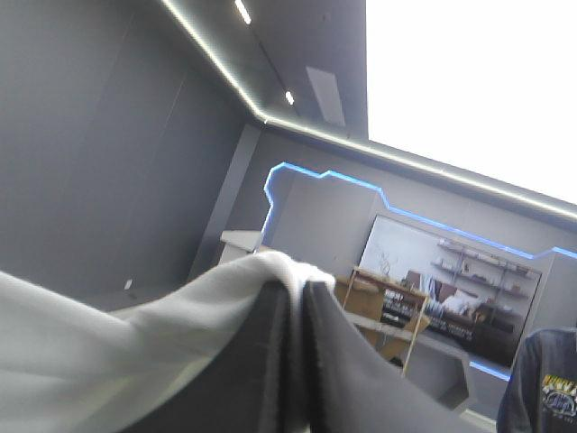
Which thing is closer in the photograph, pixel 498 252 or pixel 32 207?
pixel 32 207

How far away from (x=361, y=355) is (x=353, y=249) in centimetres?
580.7

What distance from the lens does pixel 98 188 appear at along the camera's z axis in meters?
4.136

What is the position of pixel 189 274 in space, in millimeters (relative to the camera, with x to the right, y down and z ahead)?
(-1403, 1134, 6397)

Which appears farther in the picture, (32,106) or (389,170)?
(389,170)

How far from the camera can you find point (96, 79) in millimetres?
3736

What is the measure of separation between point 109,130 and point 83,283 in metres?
1.540

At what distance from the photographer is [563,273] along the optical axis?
530.5 cm

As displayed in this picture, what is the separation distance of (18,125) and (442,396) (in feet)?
16.273

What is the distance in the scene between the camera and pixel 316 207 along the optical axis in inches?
238.68

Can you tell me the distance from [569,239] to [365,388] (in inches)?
250.47

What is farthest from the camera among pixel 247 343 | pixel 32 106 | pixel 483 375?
pixel 483 375

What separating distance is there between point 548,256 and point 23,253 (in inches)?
218.41

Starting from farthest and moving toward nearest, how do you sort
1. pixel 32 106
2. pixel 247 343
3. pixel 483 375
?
1. pixel 483 375
2. pixel 32 106
3. pixel 247 343

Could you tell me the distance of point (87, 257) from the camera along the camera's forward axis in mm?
4308

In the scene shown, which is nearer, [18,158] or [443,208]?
[18,158]

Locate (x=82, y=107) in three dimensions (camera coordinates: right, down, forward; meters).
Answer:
(-1.678, -0.719, 3.673)

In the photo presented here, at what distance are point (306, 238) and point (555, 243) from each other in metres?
3.041

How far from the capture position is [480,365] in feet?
17.057

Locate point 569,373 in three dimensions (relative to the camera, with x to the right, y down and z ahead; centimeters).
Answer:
(83.6, 52.9, 133.0)

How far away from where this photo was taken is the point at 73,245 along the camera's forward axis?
4.079m

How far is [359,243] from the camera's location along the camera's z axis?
5.800 meters

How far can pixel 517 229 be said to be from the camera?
5577 mm
